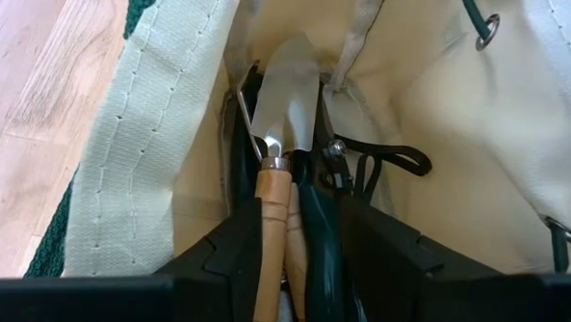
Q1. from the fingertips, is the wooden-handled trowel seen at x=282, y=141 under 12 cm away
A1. yes

